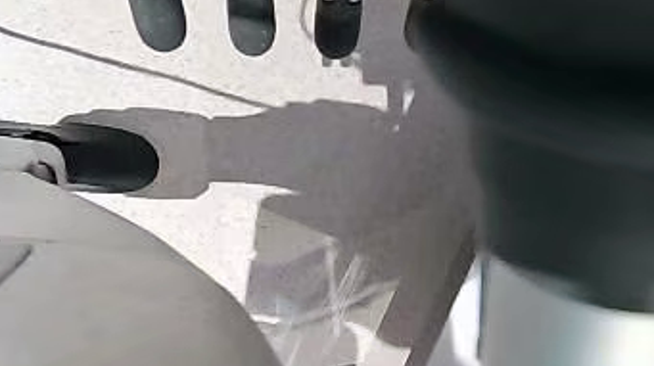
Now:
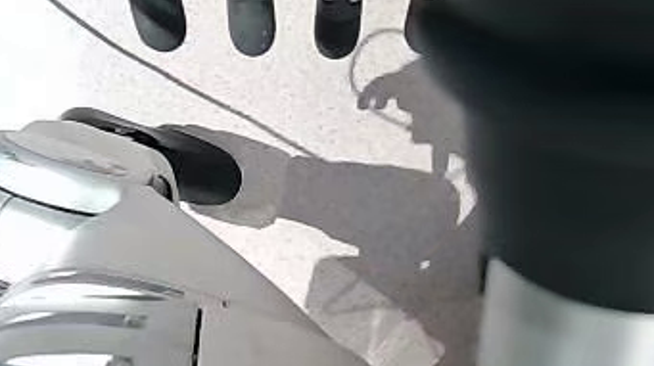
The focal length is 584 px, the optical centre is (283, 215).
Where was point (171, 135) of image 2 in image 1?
[74, 128]
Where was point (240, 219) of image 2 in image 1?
[163, 193]
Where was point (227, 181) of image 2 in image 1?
[143, 159]
